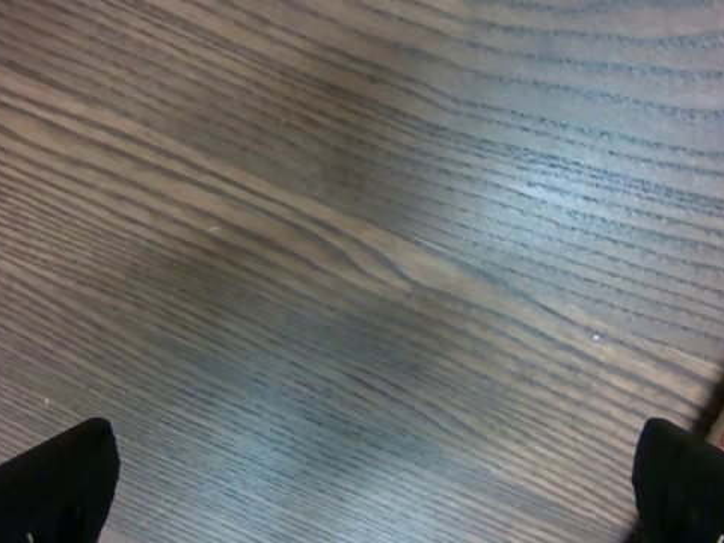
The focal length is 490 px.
Depth of the surface at 314,477 from the viewer in m? Number only.
0.195
What distance separates the surface at 531,394 from the camera in m? Number only.
0.182
What distance is the surface at 684,77 from the camera at in m? Number only.
0.162
Estimate the distance from the camera to the surface at 124,32. I need it in m. Number only.
0.176
Please report the distance between the lens and the surface at 248,83. I need it in m. Number only.
0.175
how far away is the surface at 563,320 from the camera in this shot
I need it in m. Number only.
0.177
How much distance separates the camera from the surface at 284,389 in m? Number only.
0.191
